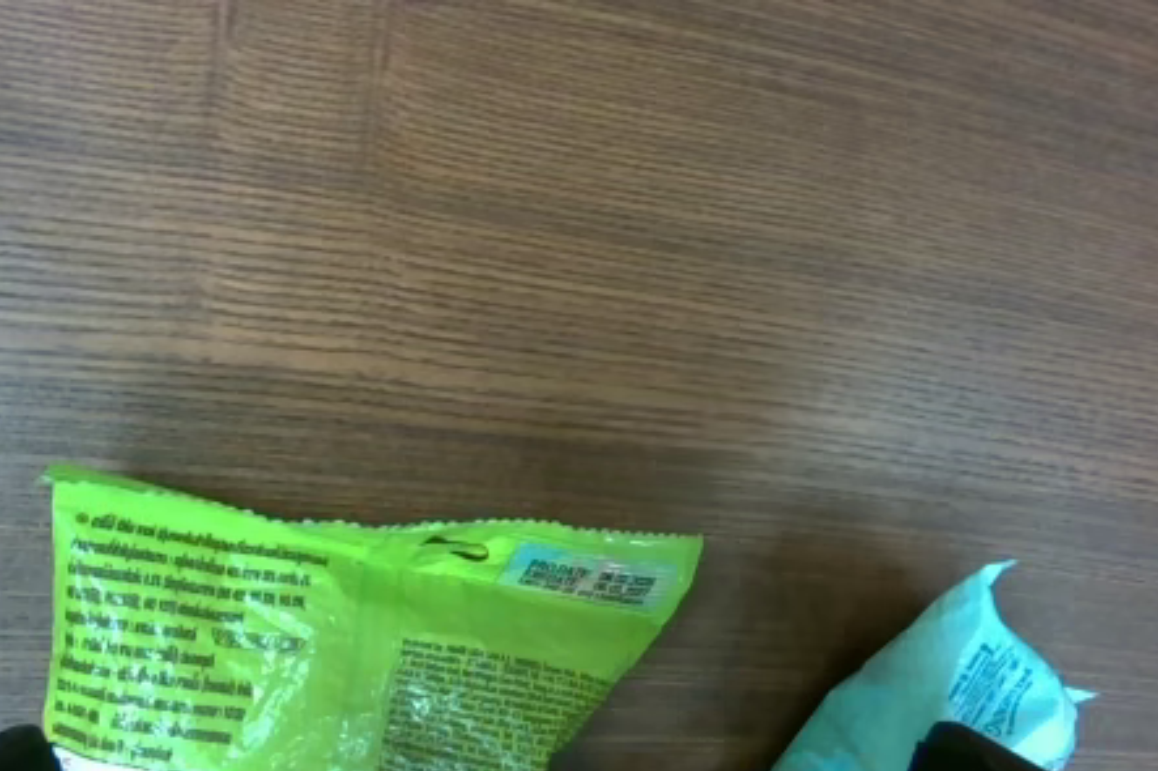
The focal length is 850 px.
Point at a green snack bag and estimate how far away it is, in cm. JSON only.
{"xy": [328, 680], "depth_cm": 17.9}
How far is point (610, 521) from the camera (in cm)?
22.7
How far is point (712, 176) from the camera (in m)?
0.229
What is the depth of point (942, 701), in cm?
21.2
